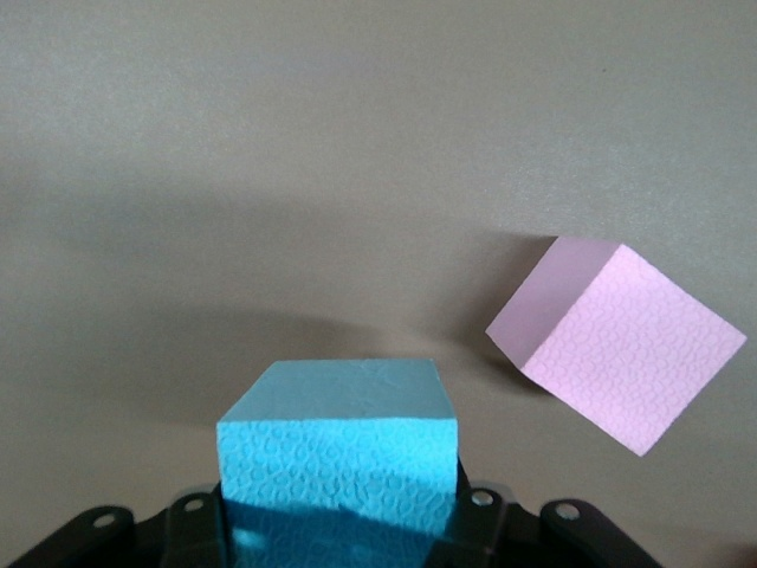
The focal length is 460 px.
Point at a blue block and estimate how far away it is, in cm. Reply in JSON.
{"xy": [337, 450], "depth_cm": 11.0}
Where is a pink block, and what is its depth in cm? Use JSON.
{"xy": [597, 328], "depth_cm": 16.5}
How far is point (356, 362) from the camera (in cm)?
16.6
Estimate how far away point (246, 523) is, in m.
0.112
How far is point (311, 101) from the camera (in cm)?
21.4
